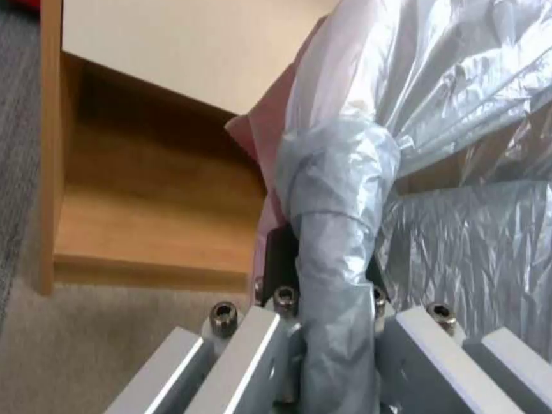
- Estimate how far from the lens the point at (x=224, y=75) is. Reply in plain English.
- Roughly 300 millimeters from the viewpoint.
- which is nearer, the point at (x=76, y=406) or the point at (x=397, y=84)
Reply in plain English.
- The point at (x=397, y=84) is closer to the camera.
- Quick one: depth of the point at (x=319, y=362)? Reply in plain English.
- The camera is 92 millimeters from the point at (x=319, y=362).
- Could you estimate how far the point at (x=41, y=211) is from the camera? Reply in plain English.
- Looks like 351 millimeters.
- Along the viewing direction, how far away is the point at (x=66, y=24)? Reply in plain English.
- About 244 millimeters.
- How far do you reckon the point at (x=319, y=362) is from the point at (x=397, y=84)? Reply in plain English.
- roughly 76 millimeters
